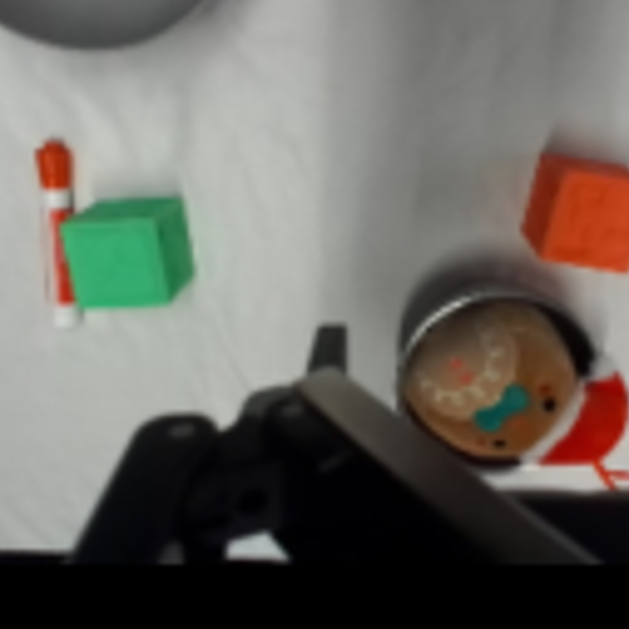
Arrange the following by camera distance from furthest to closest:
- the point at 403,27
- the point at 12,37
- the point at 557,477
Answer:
the point at 557,477, the point at 12,37, the point at 403,27

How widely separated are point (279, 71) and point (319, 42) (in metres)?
0.030

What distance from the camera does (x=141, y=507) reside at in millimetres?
90

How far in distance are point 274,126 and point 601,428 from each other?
0.273 metres

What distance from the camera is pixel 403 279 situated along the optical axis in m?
0.400

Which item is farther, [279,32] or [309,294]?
[309,294]

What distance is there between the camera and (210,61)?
1.179 ft

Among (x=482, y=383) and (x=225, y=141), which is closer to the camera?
(x=482, y=383)

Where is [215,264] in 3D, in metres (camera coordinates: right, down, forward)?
(-0.065, -0.034, 0.411)

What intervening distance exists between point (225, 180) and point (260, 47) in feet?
0.280

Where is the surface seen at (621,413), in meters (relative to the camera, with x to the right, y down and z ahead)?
(0.183, 0.060, 0.345)

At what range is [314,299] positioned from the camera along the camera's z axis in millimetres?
413

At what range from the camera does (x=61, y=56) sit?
36.9cm

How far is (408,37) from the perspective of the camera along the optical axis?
1.115 feet

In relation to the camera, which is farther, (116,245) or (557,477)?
(557,477)

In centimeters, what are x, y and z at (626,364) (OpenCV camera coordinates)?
(22.1, 3.6, 40.7)

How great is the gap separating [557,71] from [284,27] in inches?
6.54

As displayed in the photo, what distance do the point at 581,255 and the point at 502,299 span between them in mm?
55

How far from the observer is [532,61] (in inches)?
13.24

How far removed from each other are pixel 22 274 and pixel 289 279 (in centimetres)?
17.9

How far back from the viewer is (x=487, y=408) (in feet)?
1.127

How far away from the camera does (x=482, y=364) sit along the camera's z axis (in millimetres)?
340

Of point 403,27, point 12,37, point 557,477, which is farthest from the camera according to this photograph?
point 557,477
